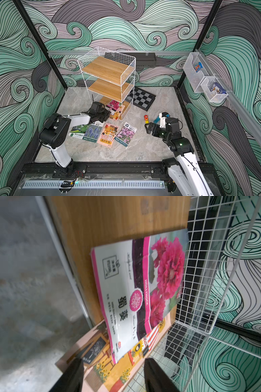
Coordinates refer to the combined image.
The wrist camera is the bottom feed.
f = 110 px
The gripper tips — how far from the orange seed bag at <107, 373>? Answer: 0.048 metres.
